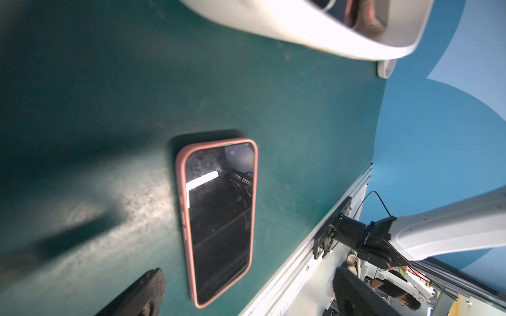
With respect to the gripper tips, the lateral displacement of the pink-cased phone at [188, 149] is 0.043 metres left.
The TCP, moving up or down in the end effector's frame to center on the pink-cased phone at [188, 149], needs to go 0.043 metres up.
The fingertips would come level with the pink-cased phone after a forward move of 0.054 metres.
